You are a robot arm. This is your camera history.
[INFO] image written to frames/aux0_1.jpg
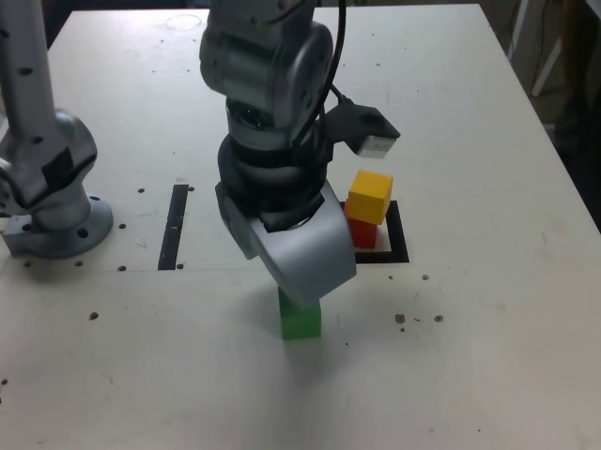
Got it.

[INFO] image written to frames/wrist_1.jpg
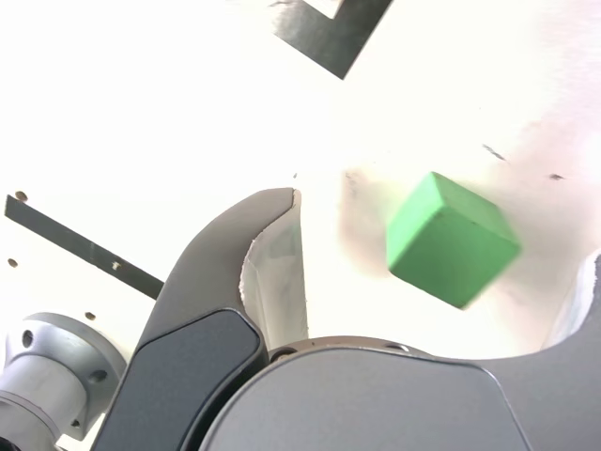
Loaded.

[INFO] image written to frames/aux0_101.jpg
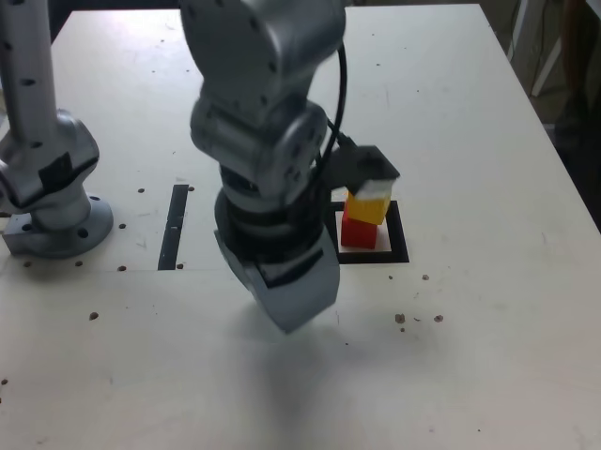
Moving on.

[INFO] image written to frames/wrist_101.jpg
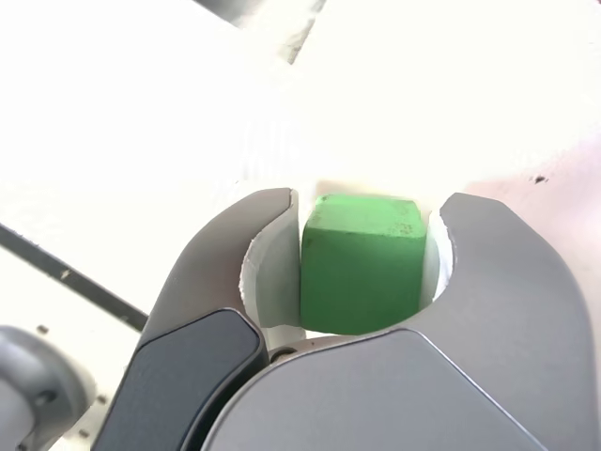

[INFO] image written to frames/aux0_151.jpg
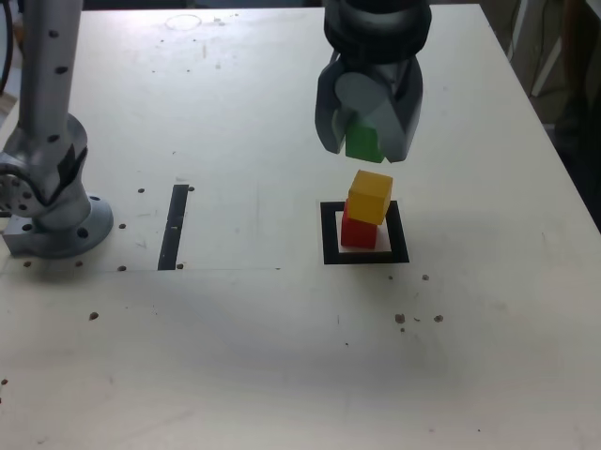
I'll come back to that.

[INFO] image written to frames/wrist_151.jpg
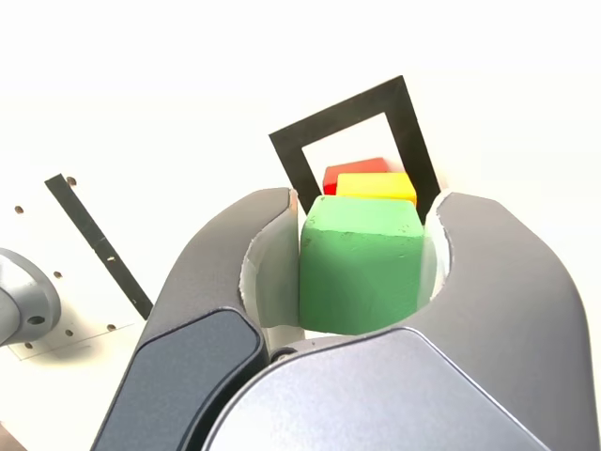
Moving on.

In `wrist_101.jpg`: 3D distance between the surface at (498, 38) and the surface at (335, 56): 2 in
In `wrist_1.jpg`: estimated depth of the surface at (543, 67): 6 in
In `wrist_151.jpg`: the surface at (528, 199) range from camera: 10 in
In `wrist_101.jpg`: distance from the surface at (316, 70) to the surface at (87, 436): 13 in
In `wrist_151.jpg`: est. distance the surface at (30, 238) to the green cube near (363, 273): 13 in
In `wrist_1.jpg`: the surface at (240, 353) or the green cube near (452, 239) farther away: the green cube near (452, 239)
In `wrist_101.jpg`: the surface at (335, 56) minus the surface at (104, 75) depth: -1 in
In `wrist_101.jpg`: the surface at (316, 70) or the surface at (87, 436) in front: the surface at (316, 70)
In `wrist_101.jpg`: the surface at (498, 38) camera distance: 5 in
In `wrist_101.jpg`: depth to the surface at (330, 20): 5 in
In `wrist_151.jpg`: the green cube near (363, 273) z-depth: 4 in
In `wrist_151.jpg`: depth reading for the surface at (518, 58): 9 in
